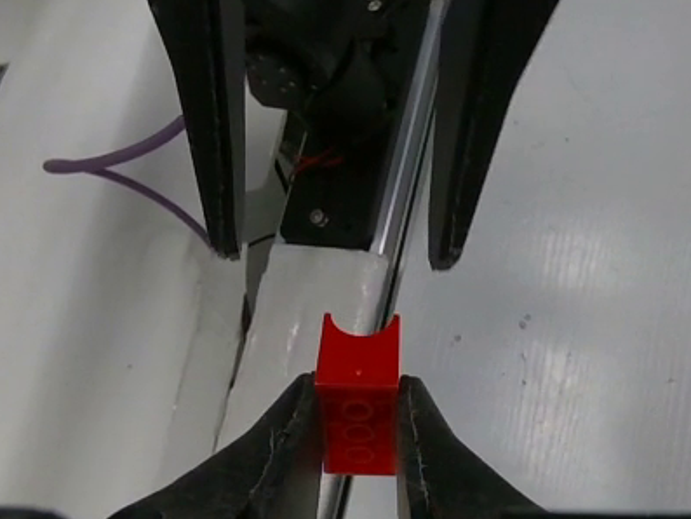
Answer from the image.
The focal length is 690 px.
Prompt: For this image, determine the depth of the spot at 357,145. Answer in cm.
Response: 47.6 cm

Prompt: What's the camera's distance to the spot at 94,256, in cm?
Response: 58.8 cm

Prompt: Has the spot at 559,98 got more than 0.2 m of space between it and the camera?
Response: Yes

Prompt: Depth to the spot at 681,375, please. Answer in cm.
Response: 33.2 cm

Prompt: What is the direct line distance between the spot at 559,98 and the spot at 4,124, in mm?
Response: 565 mm

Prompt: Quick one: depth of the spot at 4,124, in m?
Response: 0.724 m

